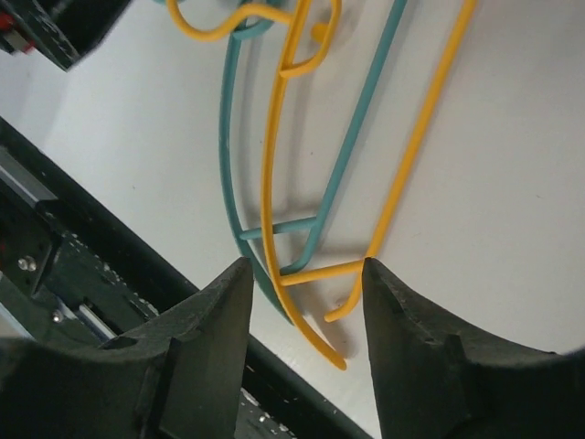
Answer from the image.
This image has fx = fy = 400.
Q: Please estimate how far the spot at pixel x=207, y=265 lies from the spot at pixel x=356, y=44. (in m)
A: 0.186 metres
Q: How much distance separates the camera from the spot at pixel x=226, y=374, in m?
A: 0.098 metres
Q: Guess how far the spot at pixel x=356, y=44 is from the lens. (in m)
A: 0.236 metres
